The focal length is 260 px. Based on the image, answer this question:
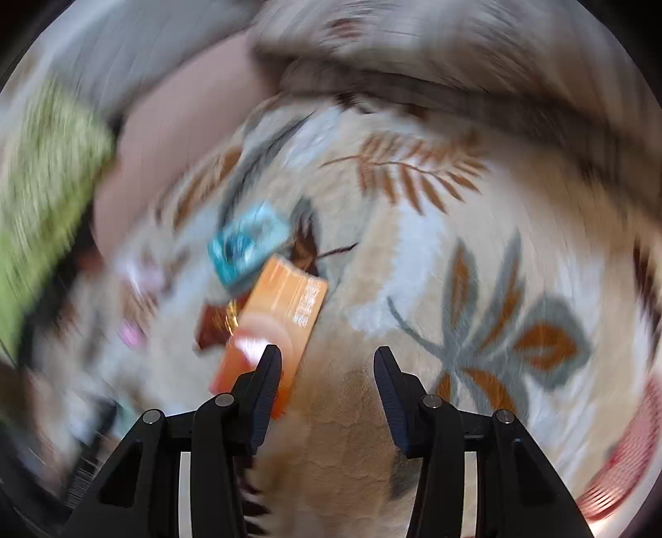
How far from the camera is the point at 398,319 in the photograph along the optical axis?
0.159 m

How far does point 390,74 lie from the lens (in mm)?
260

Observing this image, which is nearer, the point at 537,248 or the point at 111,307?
the point at 537,248

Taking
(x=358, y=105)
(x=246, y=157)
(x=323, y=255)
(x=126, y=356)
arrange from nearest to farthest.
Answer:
(x=323, y=255), (x=126, y=356), (x=358, y=105), (x=246, y=157)

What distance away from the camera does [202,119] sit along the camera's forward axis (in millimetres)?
390

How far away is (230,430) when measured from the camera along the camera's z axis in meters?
0.065

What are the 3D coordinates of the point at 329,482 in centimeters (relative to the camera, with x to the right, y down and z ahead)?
(0.2, 12.1, 12.3)

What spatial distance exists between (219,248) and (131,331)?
0.149m

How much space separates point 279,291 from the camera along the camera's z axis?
16.4cm

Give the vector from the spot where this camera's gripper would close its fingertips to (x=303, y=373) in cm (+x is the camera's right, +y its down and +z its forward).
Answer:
(-1.7, 2.2, 3.3)

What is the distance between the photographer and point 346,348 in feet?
0.532

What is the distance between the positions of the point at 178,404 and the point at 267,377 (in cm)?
16.3

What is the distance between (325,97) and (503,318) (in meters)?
0.413

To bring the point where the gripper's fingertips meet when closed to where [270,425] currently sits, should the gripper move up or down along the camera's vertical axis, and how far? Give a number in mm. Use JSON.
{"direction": "down", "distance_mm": 59}

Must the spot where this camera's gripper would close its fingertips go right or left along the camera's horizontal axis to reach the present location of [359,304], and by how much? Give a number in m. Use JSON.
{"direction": "right", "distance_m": 0.021}

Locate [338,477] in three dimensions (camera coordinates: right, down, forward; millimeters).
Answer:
(7, 117, 123)

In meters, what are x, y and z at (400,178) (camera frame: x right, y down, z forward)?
(0.065, -0.095, 0.204)

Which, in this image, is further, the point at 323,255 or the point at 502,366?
the point at 323,255

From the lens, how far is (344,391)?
150 mm

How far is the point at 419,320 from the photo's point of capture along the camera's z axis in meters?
0.153

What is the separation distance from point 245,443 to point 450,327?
0.429 feet

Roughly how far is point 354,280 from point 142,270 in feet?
0.799

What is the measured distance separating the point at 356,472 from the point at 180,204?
1.349 feet

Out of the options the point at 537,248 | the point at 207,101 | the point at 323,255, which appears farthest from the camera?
the point at 207,101

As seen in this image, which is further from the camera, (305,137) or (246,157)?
(246,157)

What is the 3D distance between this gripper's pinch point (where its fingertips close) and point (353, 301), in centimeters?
5.5

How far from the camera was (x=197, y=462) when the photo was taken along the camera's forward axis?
4.8cm
